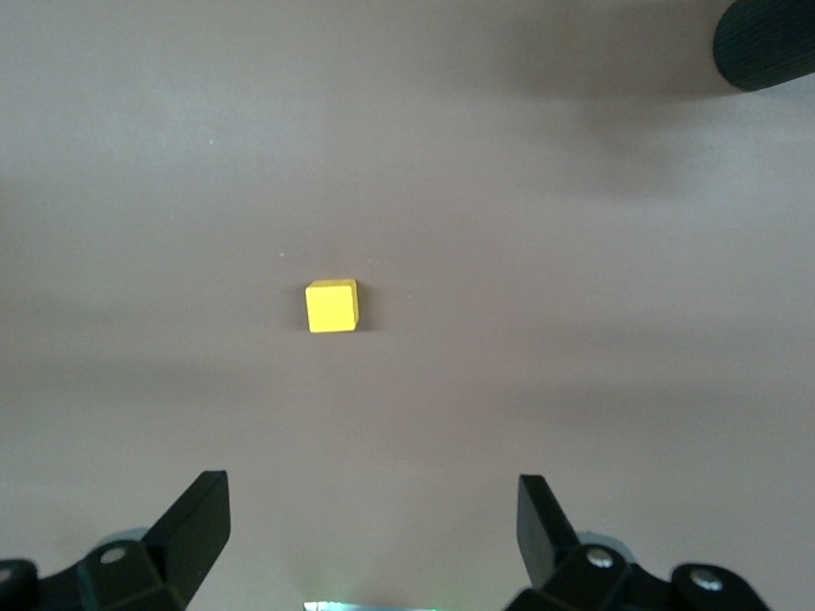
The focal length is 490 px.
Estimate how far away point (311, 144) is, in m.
0.540
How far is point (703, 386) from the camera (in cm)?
58.5
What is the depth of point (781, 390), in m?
0.583
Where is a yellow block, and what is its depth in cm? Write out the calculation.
Pixel: (333, 306)
Opposite edges: (330, 281), (334, 331)
Apparent size = √((334 - 330)² + (331 - 281)²) = 50 px
Real size ≈ 5.5 cm
Depth = focal length · real size / apparent size = 490 · 5.5 / 50 = 53.9 cm
